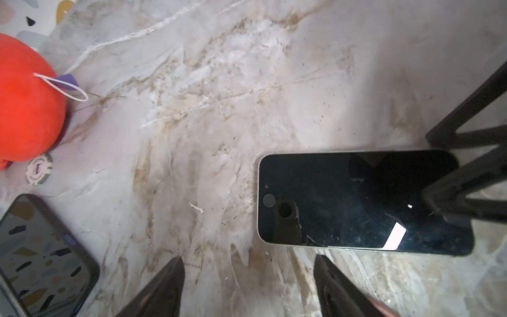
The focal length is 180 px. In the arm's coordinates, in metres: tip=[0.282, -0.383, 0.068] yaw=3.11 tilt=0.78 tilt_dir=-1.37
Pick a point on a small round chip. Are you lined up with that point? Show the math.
Small round chip: pixel (38, 169)
Spot straight below the gripper: (264, 252)
Offset right in the picture: about -0.289 m
Offset up in the picture: about 0.085 m
Picture right, in the arm's axes = (cos(yaw), sin(yaw)) = (cos(3.11), sin(3.11)) = (-1.000, 0.032)
Picture up, in the arm's axes = (-sin(yaw), cos(yaw)) = (-0.032, -1.000)
Move = offset right * picture right + offset up * picture up = -0.289 * (-1.000, 0.032) + 0.085 * (-0.032, -1.000) = (0.286, -0.094) m
New position = tip + move = (0.282, -0.383) + (0.286, -0.094) = (0.568, -0.477) m
Length of the move = sqrt(0.286^2 + (-0.094)^2) = 0.301 m
Lined up (within 0.02 m)? 0.301 >= 0.02, so no
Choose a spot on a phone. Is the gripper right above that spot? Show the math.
Phone: pixel (357, 200)
Spot straight below the gripper: (264, 252)
Offset right in the picture: about 0.076 m
Offset up in the picture: about 0.037 m
Picture right, in the arm's axes = (cos(yaw), sin(yaw)) = (cos(3.11), sin(3.11)) = (-1.000, 0.032)
Picture up, in the arm's axes = (-sin(yaw), cos(yaw)) = (-0.032, -1.000)
Move = offset right * picture right + offset up * picture up = 0.076 * (-1.000, 0.032) + 0.037 * (-0.032, -1.000) = (-0.077, -0.035) m
New position = tip + move = (0.282, -0.383) + (-0.077, -0.035) = (0.205, -0.418) m
Length of the move = sqrt((-0.077)^2 + (-0.035)^2) = 0.085 m
Lined up (within 0.02 m)? 0.085 >= 0.02, so no
